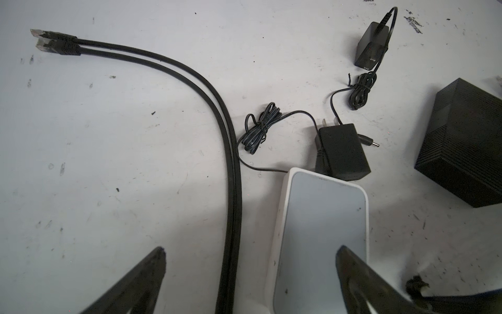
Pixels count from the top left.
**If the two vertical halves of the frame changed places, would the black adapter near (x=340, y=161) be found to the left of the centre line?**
yes

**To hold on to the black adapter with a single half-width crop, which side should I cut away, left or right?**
left

